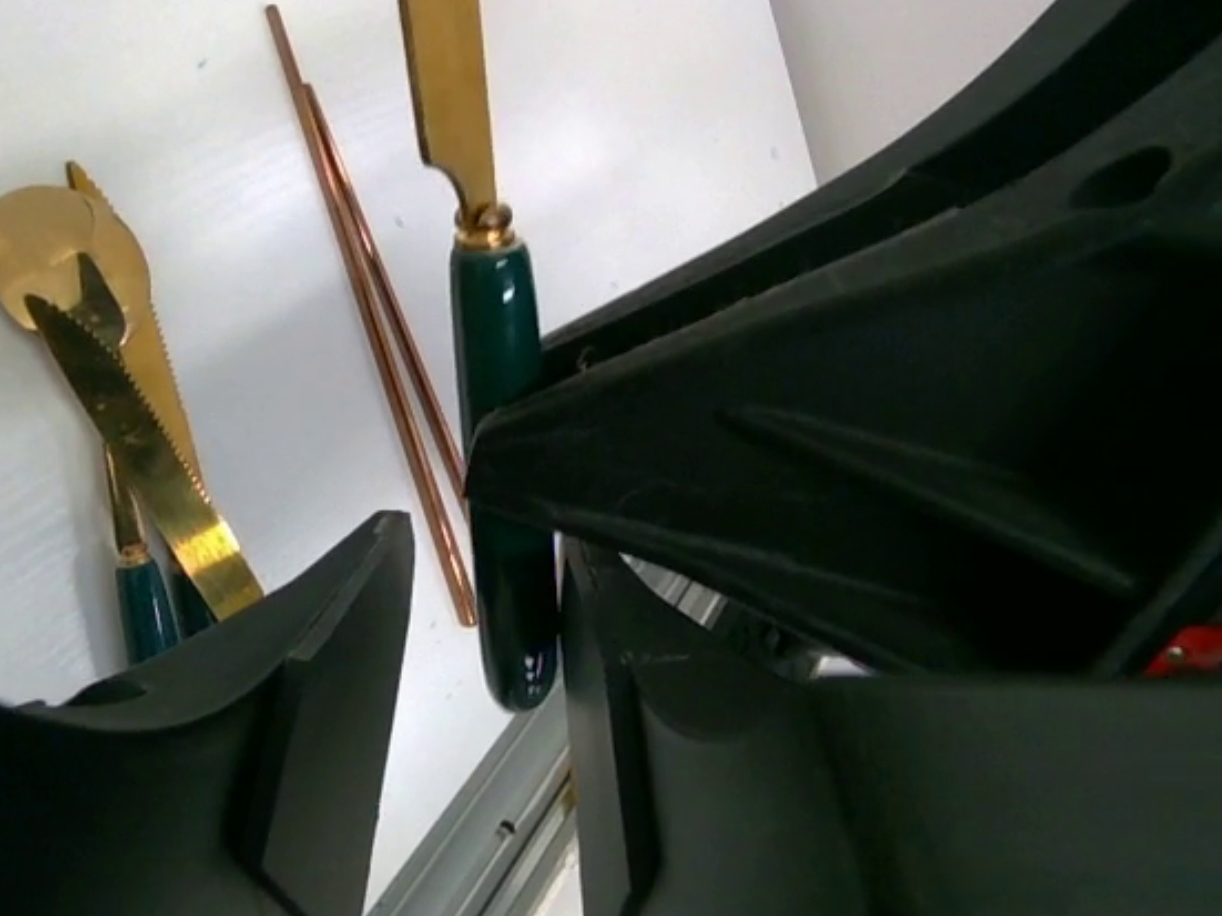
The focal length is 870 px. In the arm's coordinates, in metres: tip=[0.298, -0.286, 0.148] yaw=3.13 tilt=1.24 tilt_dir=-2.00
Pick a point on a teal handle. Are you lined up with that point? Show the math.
Teal handle: pixel (495, 296)
Where the gripper would land, going straight down: (477, 535)
Gap right in the picture ≈ -0.030 m (measured in the arm's xy plane; from this camera angle, the point appears right of the landing spot)
Gap up in the picture ≈ 0.028 m
Picture right, in the arm's axes = (cos(yaw), sin(yaw)) = (cos(3.13), sin(3.13)) = (-1.000, 0.012)
Picture up, in the arm's axes = (-sin(yaw), cos(yaw)) = (-0.012, -1.000)
Move = gap right · picture right + gap up · picture up = -0.030 · (-1.000, 0.012) + 0.028 · (-0.012, -1.000) = (0.030, -0.028) m
Goal = tip + move = (0.298, -0.286) + (0.030, -0.028) = (0.328, -0.314) m
Length of the move = √(0.030² + (-0.028)²) = 0.041 m
Lined up (within 0.02 m)? 0.041 ≥ 0.02, so no
